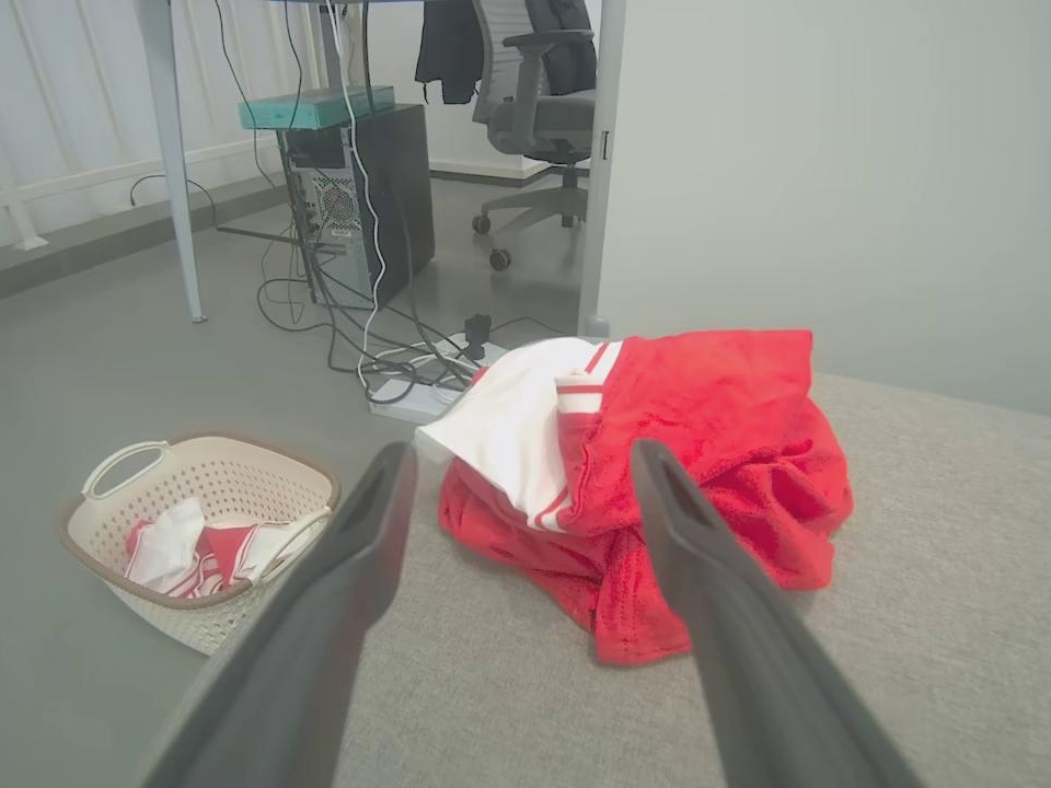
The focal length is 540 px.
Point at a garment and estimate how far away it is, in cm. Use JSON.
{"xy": [705, 390], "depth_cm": 25.0}
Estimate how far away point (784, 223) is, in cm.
64.5
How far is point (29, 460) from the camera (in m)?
0.987
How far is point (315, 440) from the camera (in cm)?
103.3
